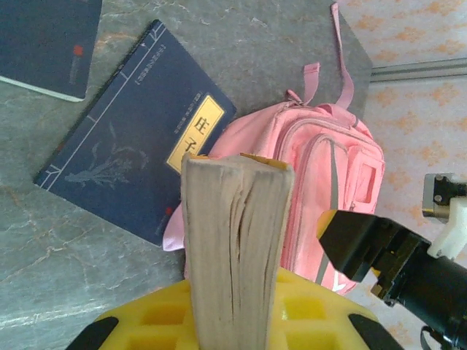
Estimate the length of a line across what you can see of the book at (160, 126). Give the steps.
Real size ~ 18.3 cm
Opposite edges: (95, 214), (202, 70)
Apparent size = sqrt((202 - 95)**2 + (214 - 70)**2) = 179 px
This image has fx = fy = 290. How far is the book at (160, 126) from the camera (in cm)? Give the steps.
Depth = focal length * real size / apparent size = 290 * 18.3 / 179 = 29.6 cm
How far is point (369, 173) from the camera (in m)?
0.523
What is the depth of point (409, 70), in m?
0.699
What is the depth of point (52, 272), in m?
0.242
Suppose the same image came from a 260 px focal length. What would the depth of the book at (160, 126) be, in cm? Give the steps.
Depth = focal length * real size / apparent size = 260 * 18.3 / 179 = 26.6 cm
